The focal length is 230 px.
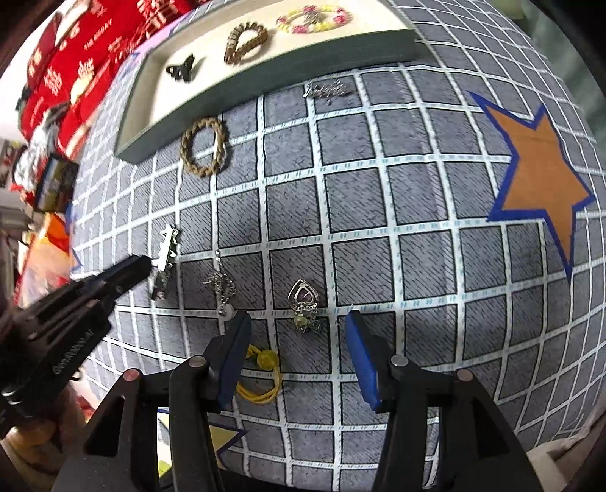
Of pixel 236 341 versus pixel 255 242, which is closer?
pixel 236 341

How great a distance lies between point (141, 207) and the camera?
19.0cm

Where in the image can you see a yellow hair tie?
(261, 374)

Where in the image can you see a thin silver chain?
(329, 91)

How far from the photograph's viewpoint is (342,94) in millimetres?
137

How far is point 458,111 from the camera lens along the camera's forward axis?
11.1 centimetres

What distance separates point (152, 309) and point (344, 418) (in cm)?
18.2

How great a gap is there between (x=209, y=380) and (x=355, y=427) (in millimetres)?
116

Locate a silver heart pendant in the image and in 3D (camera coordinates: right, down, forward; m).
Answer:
(303, 299), at (0.004, 0.024, 0.139)

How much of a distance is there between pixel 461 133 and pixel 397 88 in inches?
2.22

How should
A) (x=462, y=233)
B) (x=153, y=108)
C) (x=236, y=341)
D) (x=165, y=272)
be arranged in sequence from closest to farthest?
(x=236, y=341)
(x=462, y=233)
(x=165, y=272)
(x=153, y=108)

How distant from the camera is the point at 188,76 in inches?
6.99

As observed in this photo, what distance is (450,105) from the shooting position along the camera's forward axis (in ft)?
0.369

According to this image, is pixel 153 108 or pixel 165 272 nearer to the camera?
pixel 165 272

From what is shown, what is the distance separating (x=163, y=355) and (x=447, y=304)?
0.227 metres

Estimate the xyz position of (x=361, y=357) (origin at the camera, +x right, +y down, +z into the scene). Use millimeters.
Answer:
(25, 39, 84)

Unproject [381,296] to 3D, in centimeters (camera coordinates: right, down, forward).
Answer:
(4.8, 2.1, 12.6)

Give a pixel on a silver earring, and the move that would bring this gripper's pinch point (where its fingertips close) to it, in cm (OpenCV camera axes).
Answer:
[223,287], offset (-5.2, -1.7, 2.7)

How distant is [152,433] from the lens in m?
0.049

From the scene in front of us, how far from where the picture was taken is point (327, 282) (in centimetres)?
13.6

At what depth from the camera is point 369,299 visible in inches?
5.05
